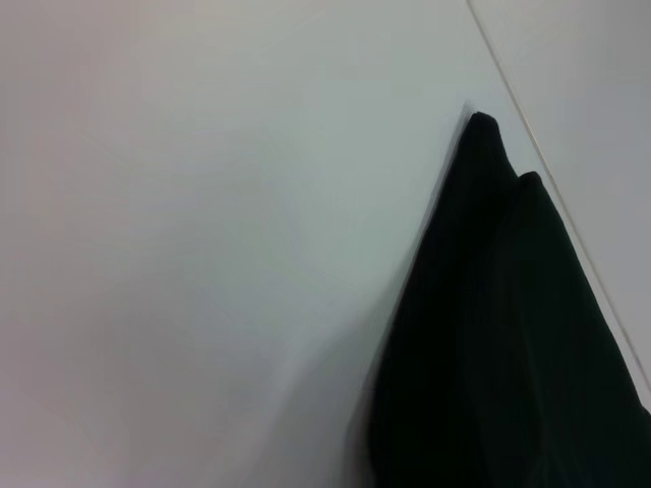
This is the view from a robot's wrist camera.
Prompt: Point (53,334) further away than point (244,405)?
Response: no

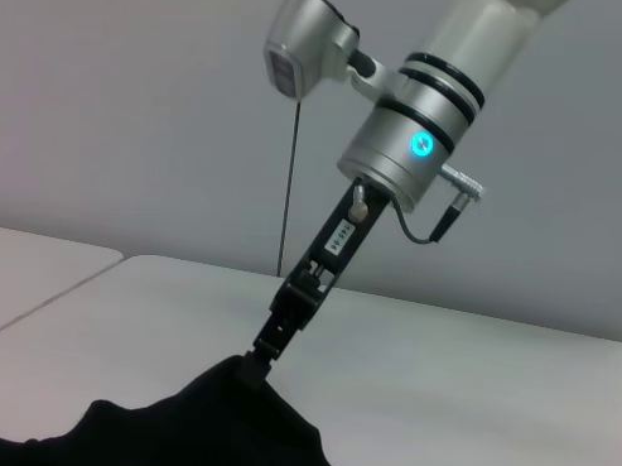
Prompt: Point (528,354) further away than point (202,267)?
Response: no

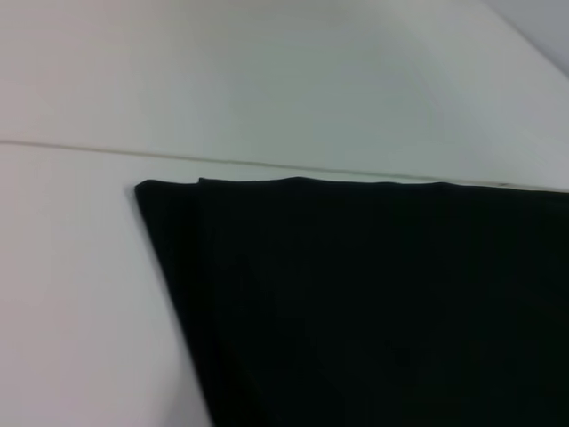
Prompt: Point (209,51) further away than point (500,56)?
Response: no

